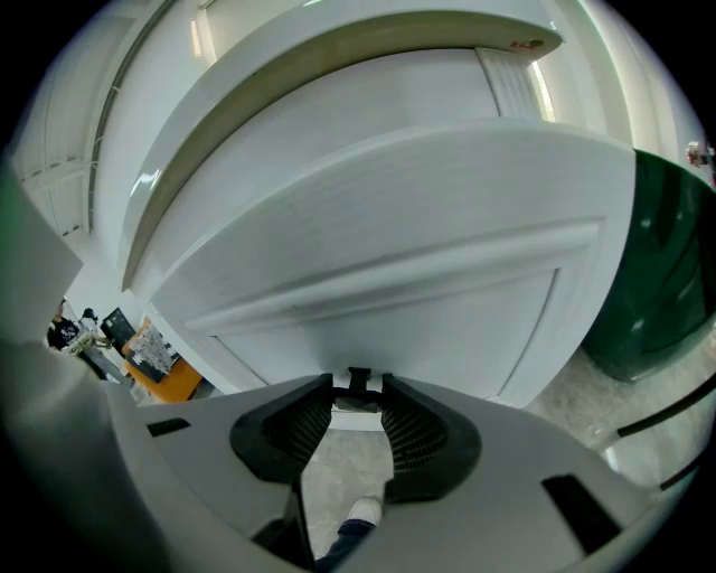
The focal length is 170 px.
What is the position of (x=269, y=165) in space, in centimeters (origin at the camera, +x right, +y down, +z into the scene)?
(-7.9, -11.3, 11.7)

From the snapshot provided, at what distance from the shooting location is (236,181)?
127 mm

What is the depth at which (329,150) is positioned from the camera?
0.353 feet

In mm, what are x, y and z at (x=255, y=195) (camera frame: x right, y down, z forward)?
(-99, -94, 134)

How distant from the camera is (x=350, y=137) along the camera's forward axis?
4.37 inches

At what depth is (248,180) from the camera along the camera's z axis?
0.126 m

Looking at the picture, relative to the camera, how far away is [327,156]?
112 mm

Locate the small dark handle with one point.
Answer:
[358, 379]

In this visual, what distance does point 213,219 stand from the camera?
15.2 cm

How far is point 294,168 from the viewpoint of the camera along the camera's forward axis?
0.389ft

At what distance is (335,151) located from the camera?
110 millimetres

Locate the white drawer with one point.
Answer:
[425, 259]
